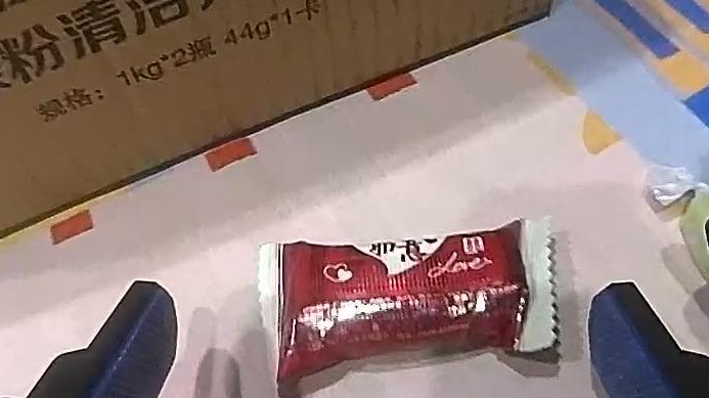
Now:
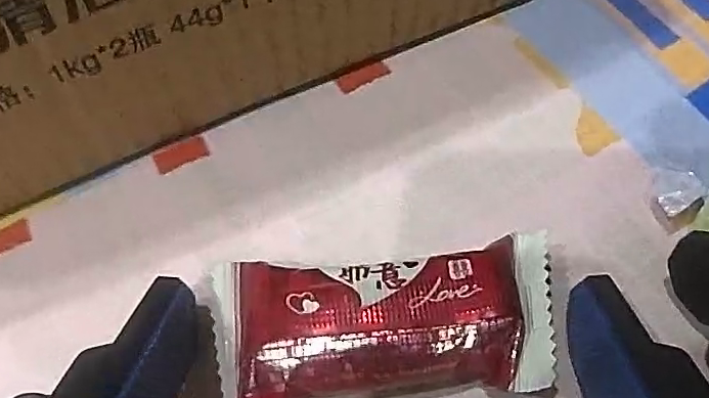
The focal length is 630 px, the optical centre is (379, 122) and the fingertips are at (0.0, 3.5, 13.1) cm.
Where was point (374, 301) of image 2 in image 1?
[399, 271]
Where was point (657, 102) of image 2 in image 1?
[656, 107]
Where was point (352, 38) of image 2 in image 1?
[381, 51]
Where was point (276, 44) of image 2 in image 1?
[315, 56]
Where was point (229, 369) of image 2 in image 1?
[272, 333]
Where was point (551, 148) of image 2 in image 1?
[558, 147]
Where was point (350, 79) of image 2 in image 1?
[380, 88]
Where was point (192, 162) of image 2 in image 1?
[240, 160]
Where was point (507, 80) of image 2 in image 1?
[519, 88]
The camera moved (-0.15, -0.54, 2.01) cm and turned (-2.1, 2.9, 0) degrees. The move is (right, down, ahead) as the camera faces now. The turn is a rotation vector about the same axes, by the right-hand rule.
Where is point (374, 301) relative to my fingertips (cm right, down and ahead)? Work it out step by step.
Match in image 1: (399, 271)
Lens distortion: small
Without the rotation = (399, 271) rotated by (2.1, -2.9, 0) degrees = (367, 247)
Shift in y = 247 - 301 = -54 px
Pixels from centre = 247 - 122 = 125 px
Depth = (focal length · move down - pixels from centre · move ahead) / shift = (630 · (-0.54) - 125 · 2.01) / (-54) = (-340.2 - 251.25) / (-54) = -591.45 / (-54) = 11.0 cm
Right of the camera = (x - centre x) · depth / focal length = (374 - 379) · 11.0 / 630 = -0.1 cm
Down from the camera = (y - centre y) · depth / focal length = (301 - 122) · 11.0 / 630 = 3.1 cm
From the fingertips = (right, down, depth) - fingertips = (-0.1, 3.1, 11.0) - (0.0, 3.5, 13.1) = (-0.1, -0.4, -2.1) cm
Would the fingertips close on that exact spot? yes
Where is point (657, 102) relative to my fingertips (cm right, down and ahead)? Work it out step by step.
Match in image 1: (656, 107)
Lens distortion: significant, but it mostly cancels in the depth
Without the rotation = (656, 107) rotated by (2.1, -2.9, 0) degrees = (619, 84)
Shift in x = 619 - 657 = -38 px
Pixels from centre = 619 - 379 = 240 px
Depth = (focal length · move right - pixels from centre · move ahead) / shift = (630 · (-0.15) - 240 · 2.01) / (-38) = (-94.5 - 482.4) / (-38) = -576.9 / (-38) = 15.2 cm
Right of the camera ≈ 7.2 cm
Down from the camera ≈ -0.5 cm
From the fingertips = (right, down, depth) - fingertips = (7.2, -0.5, 15.2) - (0.0, 3.5, 13.1) = (7.2, -4.0, 2.1) cm
Would the fingertips close on that exact spot? no
